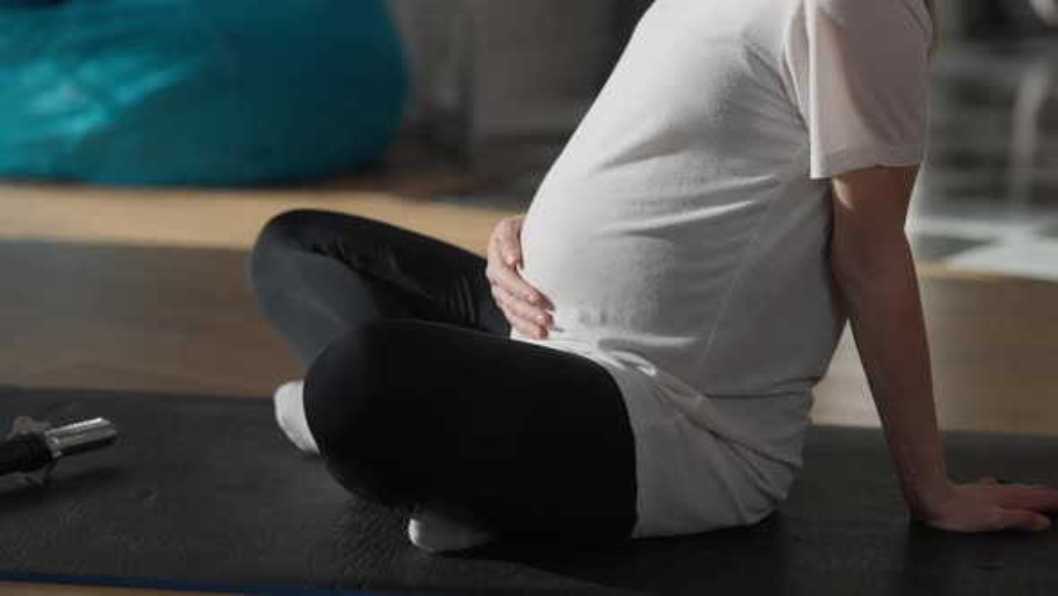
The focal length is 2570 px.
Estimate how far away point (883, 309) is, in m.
2.69
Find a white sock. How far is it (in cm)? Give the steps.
Pixel: (443, 532)
Edges: (407, 525), (492, 541)
Size in pixels = sqrt((492 - 407)**2 + (541 - 525)**2) = 86 px
True size ~ 9.1 cm
Distance = focal length * true size / size in pixels = 2570 * 9.1 / 86 = 271.9 cm
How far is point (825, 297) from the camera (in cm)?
276.1
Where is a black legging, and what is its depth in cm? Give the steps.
Pixel: (442, 383)
Edges: (259, 239), (628, 534)
Size in pixels = sqrt((628 - 259)**2 + (534 - 239)**2) = 472 px
True size ~ 49.3 cm
Distance = focal length * true size / size in pixels = 2570 * 49.3 / 472 = 268.4 cm
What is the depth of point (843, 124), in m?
2.61
